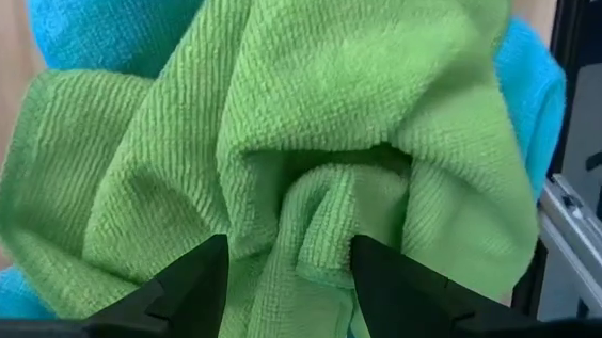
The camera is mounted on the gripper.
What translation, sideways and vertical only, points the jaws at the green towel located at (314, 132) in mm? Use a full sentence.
Relative to where the gripper currently aims, the green towel lies 5 millimetres to the right and 37 millimetres up.
